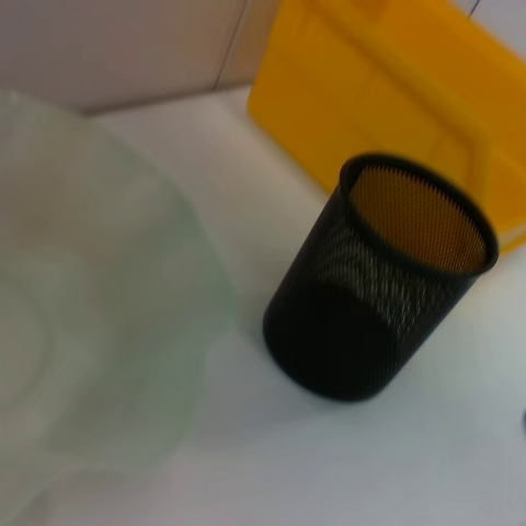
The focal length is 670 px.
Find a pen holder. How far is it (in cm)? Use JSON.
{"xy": [420, 269], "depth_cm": 28.1}
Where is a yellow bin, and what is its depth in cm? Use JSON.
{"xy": [402, 77], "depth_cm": 39.9}
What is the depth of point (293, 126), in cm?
47.6
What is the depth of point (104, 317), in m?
0.308
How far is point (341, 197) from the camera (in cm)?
29.5
